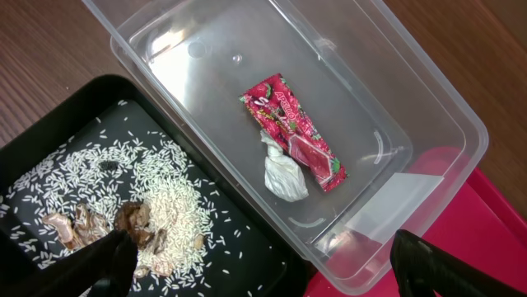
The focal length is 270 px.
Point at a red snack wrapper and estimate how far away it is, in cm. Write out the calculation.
Location: (269, 100)
Opposite edges: (258, 84), (336, 185)
Apparent size = √((336 − 258)² + (185 − 84)²) = 128 px
Physical size ≈ 13.4 cm
Depth = focal length × physical size ÷ apparent size = 270 × 13.4 ÷ 128 = 28.3 cm
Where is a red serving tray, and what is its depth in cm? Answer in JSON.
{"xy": [478, 230], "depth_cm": 32.5}
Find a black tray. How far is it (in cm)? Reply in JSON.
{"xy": [273, 263], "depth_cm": 27.8}
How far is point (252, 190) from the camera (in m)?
0.195
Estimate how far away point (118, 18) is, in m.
0.282
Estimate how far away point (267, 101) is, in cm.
27.8
